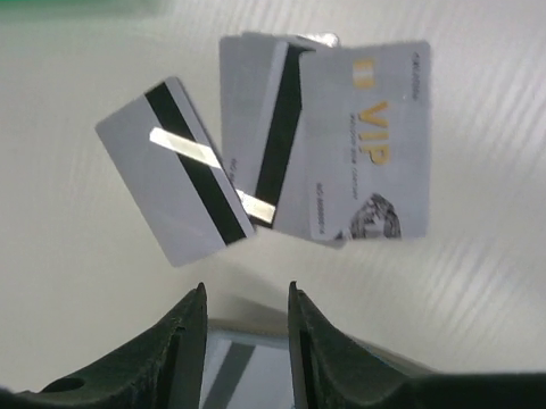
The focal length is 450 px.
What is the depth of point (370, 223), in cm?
21.2
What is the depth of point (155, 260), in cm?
24.7
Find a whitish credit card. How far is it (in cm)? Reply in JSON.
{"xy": [366, 96], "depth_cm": 19.4}
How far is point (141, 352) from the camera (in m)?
0.09
